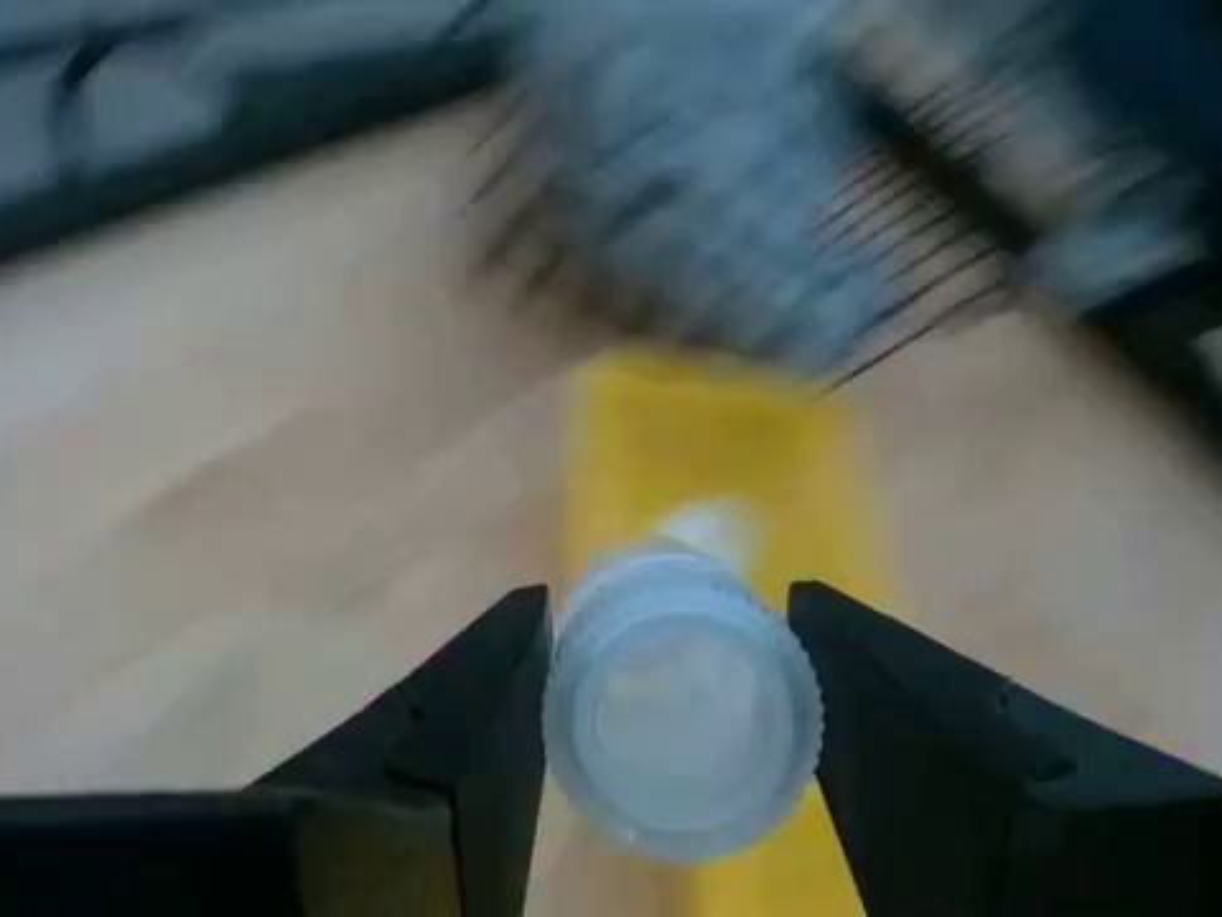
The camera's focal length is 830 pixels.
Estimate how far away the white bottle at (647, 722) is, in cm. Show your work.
Real size ≈ 3.1 cm
Opposite edges: (560, 782), (787, 626)
Apparent size = sqrt((787 - 560)^2 + (782 - 626)^2) = 275 px
Depth = focal length * real size / apparent size = 830 * 3.1 / 275 = 9.4 cm
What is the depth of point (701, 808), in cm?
9.3
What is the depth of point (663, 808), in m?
0.09
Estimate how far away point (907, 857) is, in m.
0.07
